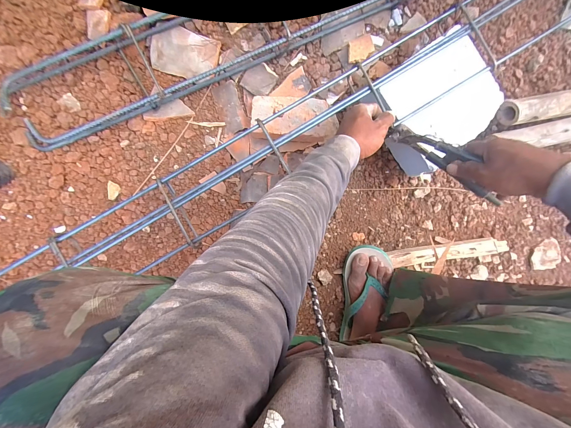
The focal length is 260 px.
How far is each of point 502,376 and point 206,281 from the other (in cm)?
29.1

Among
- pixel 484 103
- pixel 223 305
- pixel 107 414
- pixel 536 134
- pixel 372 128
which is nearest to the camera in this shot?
pixel 107 414

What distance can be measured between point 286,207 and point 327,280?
384mm

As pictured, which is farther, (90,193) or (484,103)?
(90,193)

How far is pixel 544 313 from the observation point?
10.28 inches

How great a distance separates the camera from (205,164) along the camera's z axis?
596mm

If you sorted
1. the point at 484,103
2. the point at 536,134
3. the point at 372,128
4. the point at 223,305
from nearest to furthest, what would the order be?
the point at 223,305 < the point at 372,128 < the point at 484,103 < the point at 536,134

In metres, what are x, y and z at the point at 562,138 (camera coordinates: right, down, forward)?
(0.587, -0.160, 0.545)

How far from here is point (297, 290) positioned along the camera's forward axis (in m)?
0.26

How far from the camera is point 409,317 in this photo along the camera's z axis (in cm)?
48.2

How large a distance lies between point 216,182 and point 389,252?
42.7cm

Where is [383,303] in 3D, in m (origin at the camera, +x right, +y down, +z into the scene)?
(0.216, 0.197, 0.566)

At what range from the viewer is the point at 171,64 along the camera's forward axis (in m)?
0.56

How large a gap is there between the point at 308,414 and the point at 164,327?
4.21 inches

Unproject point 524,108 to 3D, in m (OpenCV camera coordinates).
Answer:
(0.484, -0.213, 0.521)

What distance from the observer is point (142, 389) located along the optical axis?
0.14 metres

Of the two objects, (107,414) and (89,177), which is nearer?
(107,414)

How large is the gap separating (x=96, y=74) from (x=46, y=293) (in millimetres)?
571

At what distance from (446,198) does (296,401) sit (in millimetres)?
620

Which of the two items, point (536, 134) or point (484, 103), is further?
point (536, 134)

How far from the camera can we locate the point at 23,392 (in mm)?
158

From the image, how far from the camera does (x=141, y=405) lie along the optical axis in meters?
0.13

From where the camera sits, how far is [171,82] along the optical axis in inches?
22.45
